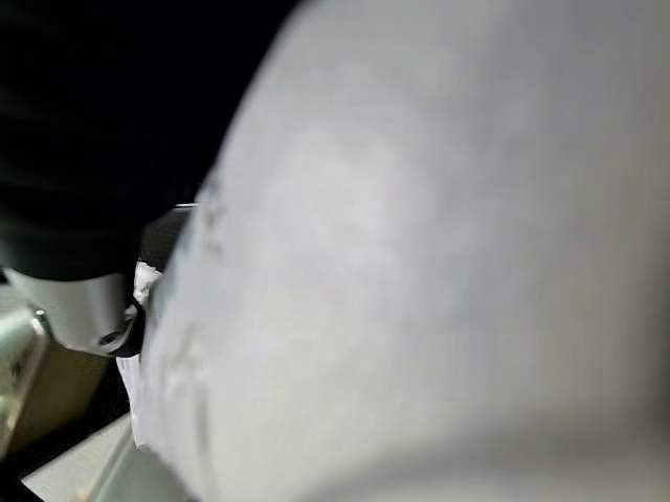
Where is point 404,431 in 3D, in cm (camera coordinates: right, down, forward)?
(1.9, 3.7, 7.5)

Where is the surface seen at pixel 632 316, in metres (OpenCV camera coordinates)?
(0.060, 0.009, 0.063)

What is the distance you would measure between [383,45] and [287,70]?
25mm

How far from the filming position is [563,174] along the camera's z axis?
0.228ft

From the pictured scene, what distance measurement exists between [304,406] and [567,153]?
8.5 centimetres

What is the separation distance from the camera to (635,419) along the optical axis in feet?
0.200

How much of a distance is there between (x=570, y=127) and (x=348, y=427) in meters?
0.083

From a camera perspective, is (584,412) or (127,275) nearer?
(584,412)

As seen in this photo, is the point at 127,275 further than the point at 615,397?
Yes

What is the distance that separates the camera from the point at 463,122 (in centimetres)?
7.7

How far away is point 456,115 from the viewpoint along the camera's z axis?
0.077 metres

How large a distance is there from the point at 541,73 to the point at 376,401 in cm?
8.1

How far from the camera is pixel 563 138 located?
0.070m

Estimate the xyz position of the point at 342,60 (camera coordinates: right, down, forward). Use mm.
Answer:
(6, -53, 85)

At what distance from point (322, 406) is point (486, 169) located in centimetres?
7.0

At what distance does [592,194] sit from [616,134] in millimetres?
12

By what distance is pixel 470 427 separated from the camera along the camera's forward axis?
0.233ft

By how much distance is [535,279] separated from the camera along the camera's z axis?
70mm

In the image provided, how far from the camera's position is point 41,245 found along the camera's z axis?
0.075 metres

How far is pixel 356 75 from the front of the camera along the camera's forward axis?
0.278ft
